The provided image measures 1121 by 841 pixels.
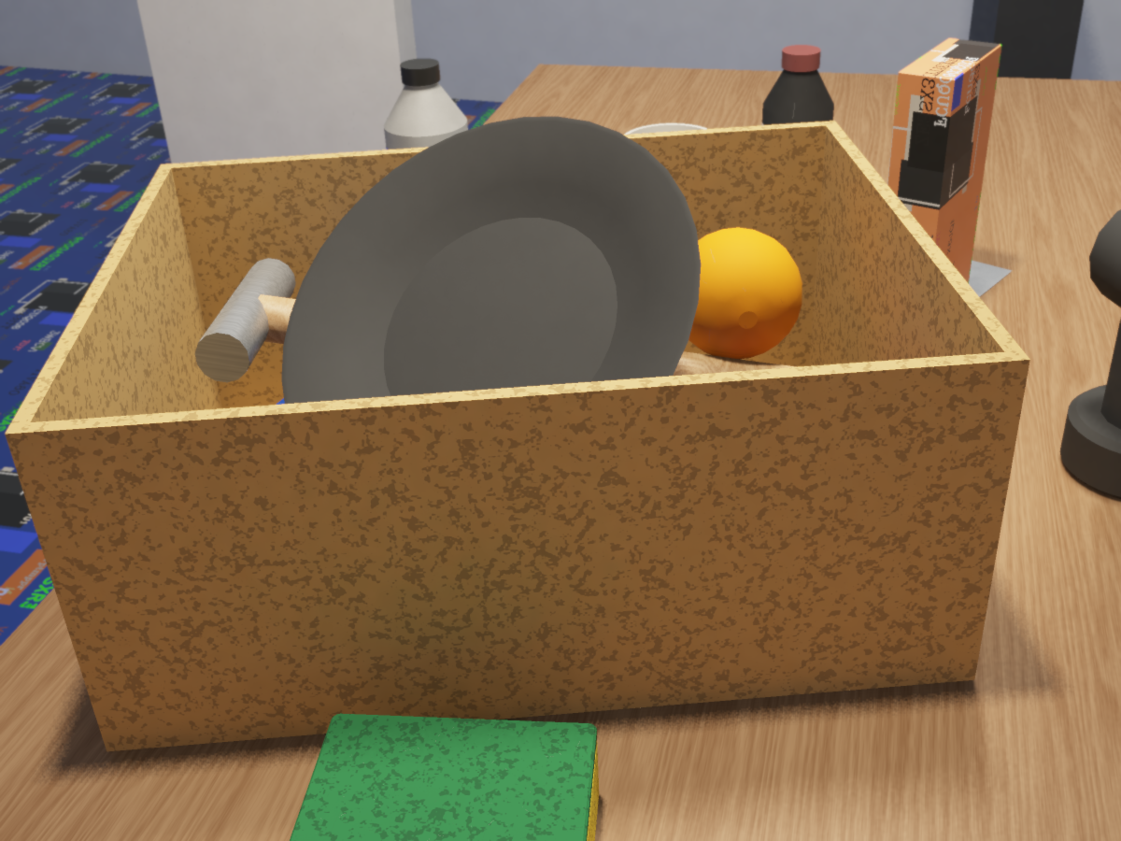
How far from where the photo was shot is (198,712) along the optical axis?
56.2 centimetres

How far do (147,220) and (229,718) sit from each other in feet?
0.90

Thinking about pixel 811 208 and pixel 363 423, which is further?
pixel 811 208

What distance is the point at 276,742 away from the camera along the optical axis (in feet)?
1.88

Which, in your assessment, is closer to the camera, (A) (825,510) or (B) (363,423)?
(B) (363,423)

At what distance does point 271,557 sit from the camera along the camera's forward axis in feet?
1.71

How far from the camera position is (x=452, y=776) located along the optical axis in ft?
1.63

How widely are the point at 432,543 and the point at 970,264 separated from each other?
0.55m

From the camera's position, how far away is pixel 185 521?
50.9 cm

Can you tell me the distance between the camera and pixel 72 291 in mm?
2461

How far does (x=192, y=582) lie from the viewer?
0.53 m

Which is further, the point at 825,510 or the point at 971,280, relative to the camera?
the point at 971,280

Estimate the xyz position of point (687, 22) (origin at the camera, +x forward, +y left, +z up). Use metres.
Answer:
(3.098, -0.312, 0.978)

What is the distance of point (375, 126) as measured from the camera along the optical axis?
78.99 inches

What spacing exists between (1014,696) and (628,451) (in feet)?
0.74

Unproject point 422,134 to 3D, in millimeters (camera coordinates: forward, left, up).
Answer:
(958, 105, 218)

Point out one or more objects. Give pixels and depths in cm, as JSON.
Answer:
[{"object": "plate", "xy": [500, 270], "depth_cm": 64.4}]

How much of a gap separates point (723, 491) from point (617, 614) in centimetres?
7.6
